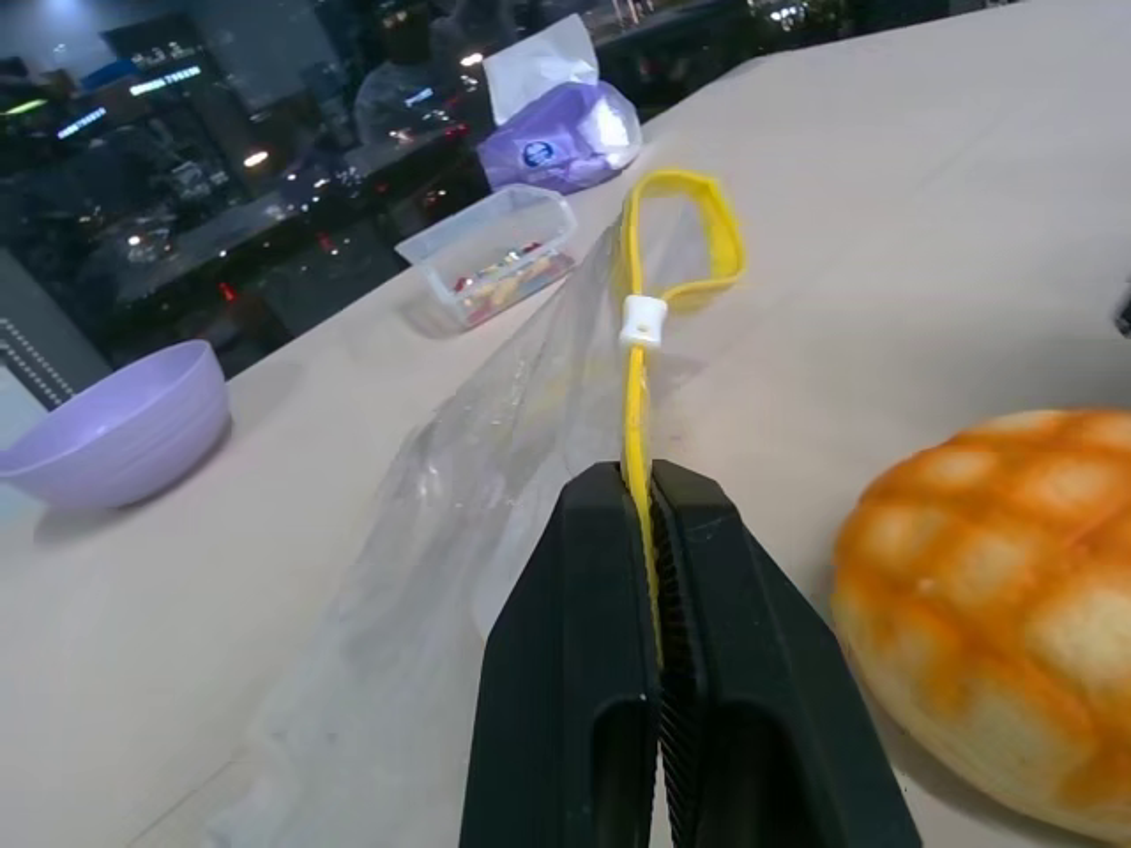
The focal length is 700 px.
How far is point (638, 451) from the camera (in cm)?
8.9
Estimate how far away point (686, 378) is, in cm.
27.3
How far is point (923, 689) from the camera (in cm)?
12.7
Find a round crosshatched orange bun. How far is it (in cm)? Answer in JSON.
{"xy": [983, 592], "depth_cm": 12.1}
